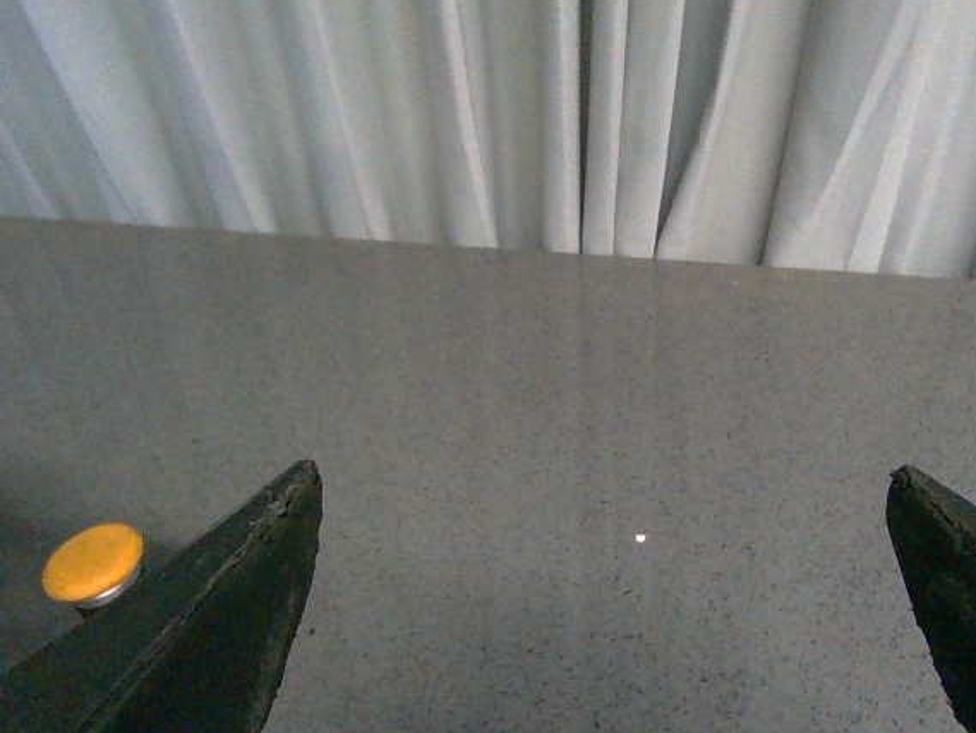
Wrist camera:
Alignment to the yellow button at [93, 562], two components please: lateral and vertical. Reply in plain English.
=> The offset is 20.3 centimetres left and 16.1 centimetres down.
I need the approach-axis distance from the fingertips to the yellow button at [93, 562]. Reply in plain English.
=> Approx. 12.4 centimetres.
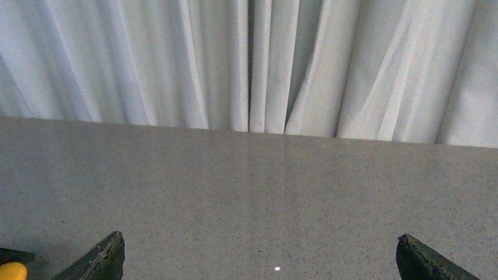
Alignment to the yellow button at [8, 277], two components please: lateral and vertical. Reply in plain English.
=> The offset is 21.0 centimetres left and 16.0 centimetres down.
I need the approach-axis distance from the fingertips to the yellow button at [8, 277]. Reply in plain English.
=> Approx. 12.8 centimetres.
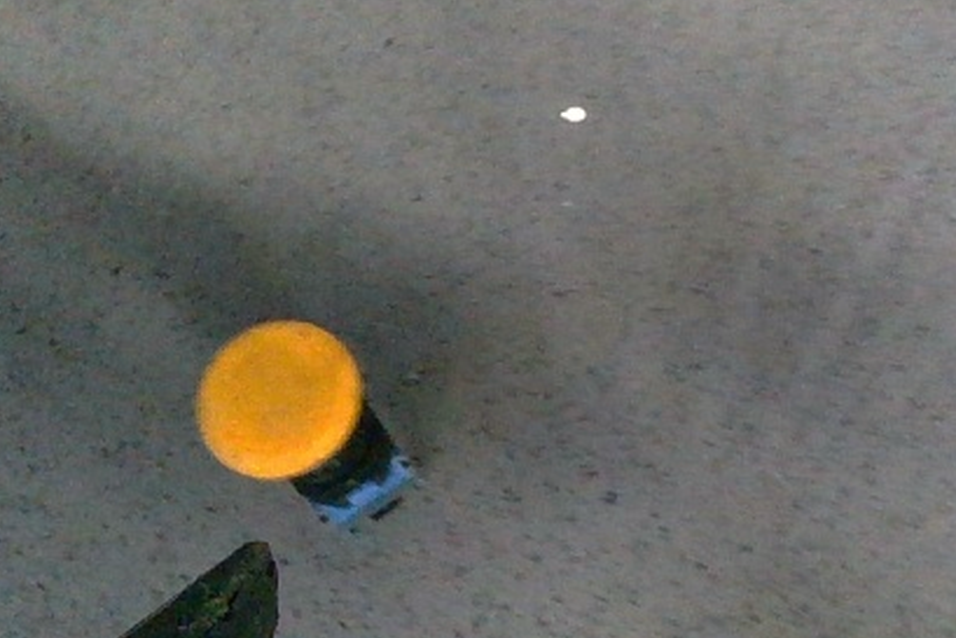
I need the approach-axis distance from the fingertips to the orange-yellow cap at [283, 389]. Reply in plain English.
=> Approx. 10.5 centimetres.
